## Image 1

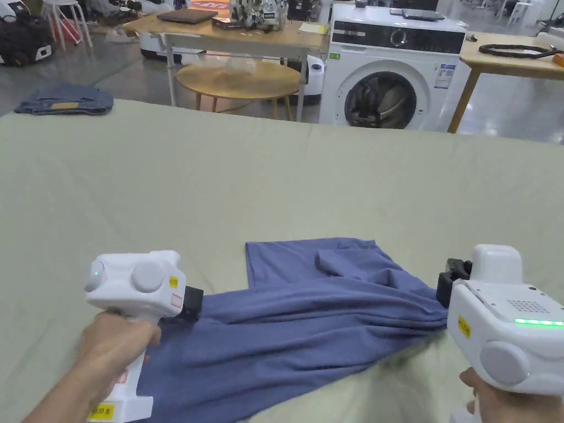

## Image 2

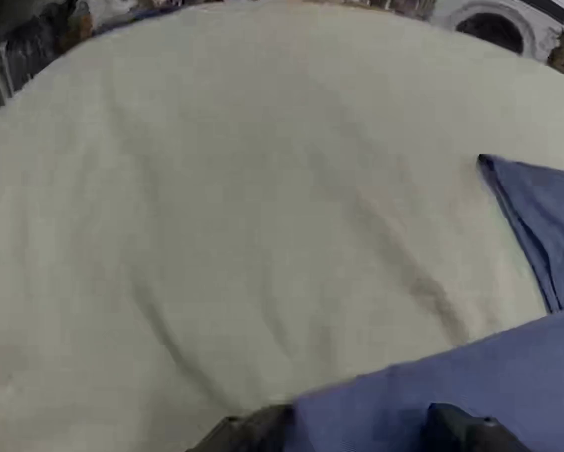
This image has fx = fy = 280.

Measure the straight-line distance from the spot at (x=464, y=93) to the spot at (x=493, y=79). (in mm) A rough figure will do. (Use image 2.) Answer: 107 millimetres.
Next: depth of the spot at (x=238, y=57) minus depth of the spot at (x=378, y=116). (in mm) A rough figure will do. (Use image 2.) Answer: 76 millimetres.
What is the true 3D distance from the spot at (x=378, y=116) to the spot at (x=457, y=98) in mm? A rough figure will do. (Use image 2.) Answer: 98 millimetres.
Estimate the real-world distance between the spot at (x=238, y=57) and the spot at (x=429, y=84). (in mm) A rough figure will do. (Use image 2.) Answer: 178 millimetres.
